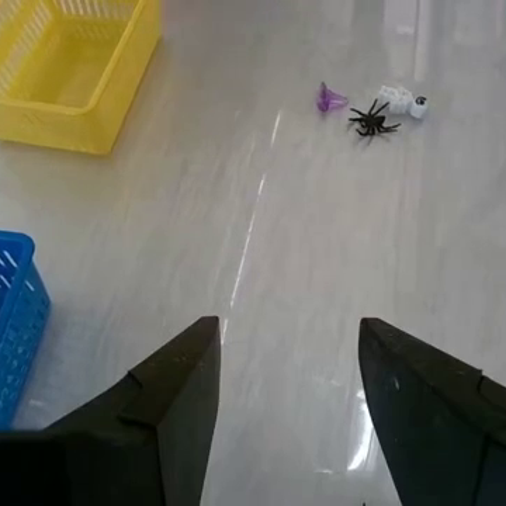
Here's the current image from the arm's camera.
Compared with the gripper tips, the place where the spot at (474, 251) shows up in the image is higher.
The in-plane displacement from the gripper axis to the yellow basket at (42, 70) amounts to 16.7 centimeters left and 7.1 centimeters up.
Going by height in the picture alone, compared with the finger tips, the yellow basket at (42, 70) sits higher.
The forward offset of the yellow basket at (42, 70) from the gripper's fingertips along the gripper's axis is 27.1 centimeters.
